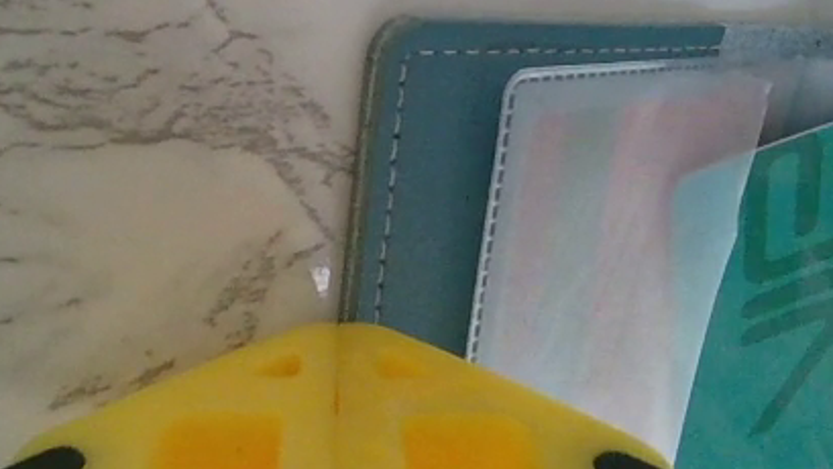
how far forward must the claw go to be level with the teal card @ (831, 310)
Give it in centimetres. Around 2.9 centimetres to go.
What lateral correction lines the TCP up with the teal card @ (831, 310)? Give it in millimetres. Approximately 80 millimetres right.
